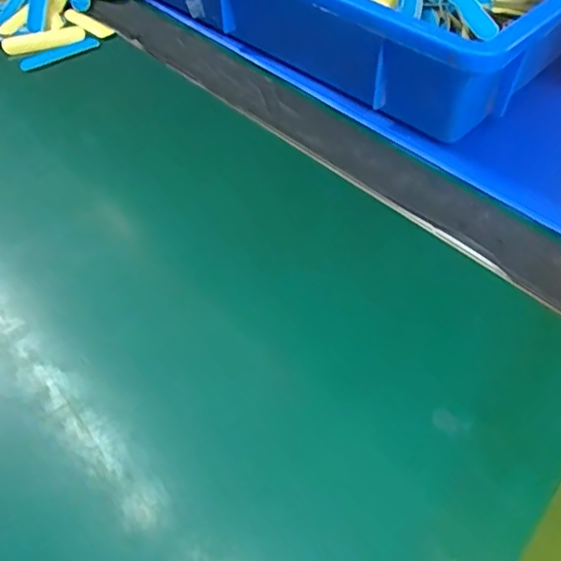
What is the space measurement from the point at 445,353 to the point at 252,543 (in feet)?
0.387

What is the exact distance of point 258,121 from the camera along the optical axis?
15.64 inches

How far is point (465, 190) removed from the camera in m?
0.352

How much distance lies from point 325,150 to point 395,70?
6.5 centimetres

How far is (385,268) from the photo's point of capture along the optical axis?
1.055 ft

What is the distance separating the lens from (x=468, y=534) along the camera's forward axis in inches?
9.31

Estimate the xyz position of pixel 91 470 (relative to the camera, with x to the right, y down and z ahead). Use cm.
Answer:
(-7.7, 7.6, 25.4)

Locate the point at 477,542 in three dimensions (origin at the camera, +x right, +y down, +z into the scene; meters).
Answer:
(0.073, 0.096, 0.234)

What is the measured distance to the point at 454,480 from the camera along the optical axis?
0.249 metres

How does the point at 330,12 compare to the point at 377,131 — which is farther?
the point at 377,131

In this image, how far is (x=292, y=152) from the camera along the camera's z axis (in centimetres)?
37.6

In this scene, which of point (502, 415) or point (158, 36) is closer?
point (502, 415)

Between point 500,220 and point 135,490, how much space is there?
0.233 m

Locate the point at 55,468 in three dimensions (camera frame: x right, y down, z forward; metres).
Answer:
(-0.092, 0.076, 0.254)

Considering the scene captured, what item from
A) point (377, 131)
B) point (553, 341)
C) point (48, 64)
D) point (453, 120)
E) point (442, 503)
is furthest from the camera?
point (48, 64)

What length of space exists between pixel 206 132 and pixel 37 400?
220 millimetres

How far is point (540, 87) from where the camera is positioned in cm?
42.2

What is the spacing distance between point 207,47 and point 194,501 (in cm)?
34.2

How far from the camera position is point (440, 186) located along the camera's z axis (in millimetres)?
353

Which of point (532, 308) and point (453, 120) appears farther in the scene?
point (453, 120)

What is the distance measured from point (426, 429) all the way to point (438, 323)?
2.14 inches

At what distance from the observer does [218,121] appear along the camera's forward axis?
16.14 inches

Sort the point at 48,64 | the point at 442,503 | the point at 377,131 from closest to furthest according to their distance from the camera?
the point at 442,503 < the point at 377,131 < the point at 48,64
